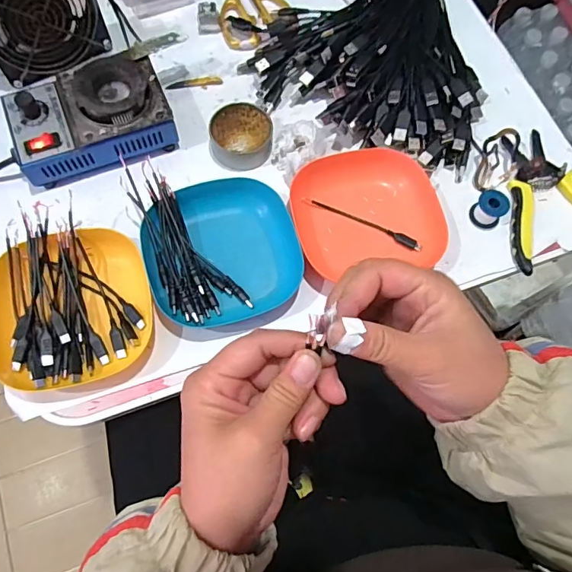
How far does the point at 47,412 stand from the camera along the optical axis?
0.388 meters

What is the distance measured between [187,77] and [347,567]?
50.3cm

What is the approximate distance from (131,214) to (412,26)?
360 mm

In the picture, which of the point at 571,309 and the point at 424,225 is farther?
the point at 571,309

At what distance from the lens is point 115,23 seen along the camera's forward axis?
553 millimetres

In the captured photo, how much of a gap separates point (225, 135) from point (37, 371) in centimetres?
29.3

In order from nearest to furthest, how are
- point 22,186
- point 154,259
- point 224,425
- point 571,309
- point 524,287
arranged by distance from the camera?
point 224,425 < point 154,259 < point 22,186 < point 571,309 < point 524,287

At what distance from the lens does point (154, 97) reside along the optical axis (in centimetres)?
46.2

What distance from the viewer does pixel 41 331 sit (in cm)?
39.6

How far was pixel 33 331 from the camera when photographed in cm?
39.6

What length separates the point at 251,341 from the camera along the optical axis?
0.258 metres

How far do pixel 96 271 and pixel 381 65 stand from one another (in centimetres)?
36.0

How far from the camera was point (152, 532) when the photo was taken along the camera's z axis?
0.785 ft

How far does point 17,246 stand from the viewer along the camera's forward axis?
0.412 metres

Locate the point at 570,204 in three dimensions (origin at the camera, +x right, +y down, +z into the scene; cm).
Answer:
(29.2, -8.2, 48.2)

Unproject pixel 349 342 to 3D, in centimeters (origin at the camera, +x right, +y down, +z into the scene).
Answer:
(3.4, 3.1, 24.6)

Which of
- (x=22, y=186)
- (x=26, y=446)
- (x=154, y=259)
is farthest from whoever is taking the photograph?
(x=26, y=446)

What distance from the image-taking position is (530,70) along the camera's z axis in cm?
94.5

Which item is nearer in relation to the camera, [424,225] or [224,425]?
[224,425]

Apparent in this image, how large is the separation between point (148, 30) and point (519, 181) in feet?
1.485

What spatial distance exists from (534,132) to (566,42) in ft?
2.019

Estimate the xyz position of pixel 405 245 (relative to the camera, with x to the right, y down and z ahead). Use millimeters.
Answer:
(116, -39, 455)
